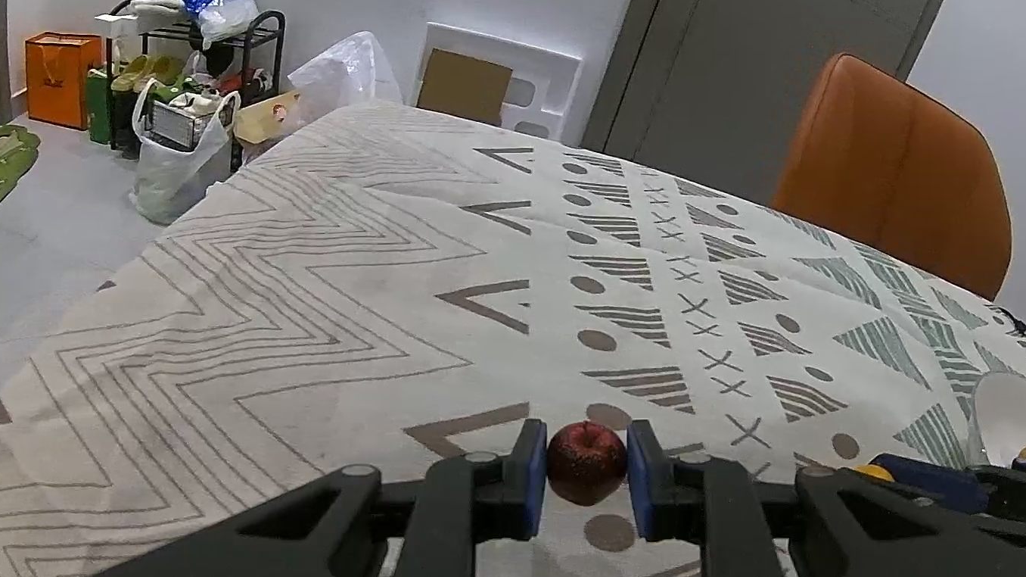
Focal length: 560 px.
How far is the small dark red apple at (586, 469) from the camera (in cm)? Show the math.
Real size ≈ 2.1 cm
Opposite edges: (586, 420), (586, 506)
Apparent size = 506 - 420 = 86 px
Depth = focal length × real size / apparent size = 560 × 2.1 / 86 = 13.7 cm
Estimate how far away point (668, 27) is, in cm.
145.1
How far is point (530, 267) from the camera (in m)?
0.288
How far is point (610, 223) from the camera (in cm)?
35.5
